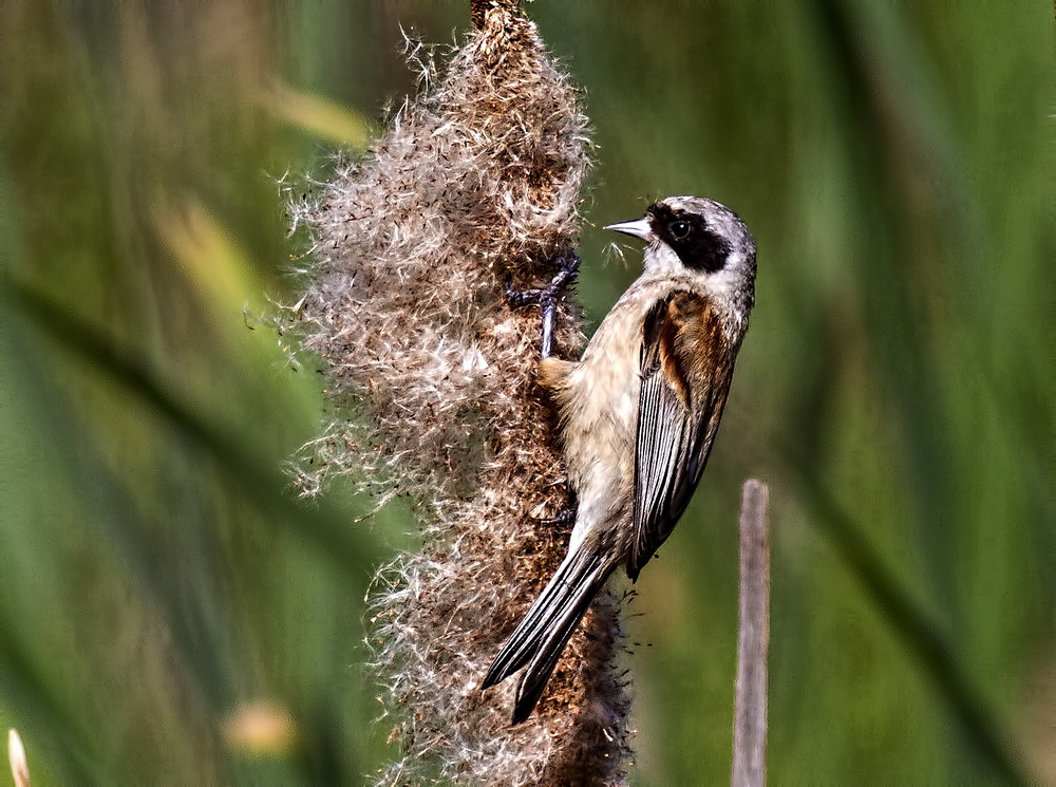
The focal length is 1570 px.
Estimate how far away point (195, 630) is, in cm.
31.4
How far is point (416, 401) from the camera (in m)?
0.26
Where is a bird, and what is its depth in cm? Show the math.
Position in the image: (637, 416)
Edge pixels: (523, 720), (717, 205)
Size in the image = sqrt((717 - 523)^2 + (720 - 205)^2) = 550 px
Real size: about 9.9 cm
Depth = focal length * real size / size in the image = 1570 * 9.9 / 550 = 28.3 cm
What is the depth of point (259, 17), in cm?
31.5
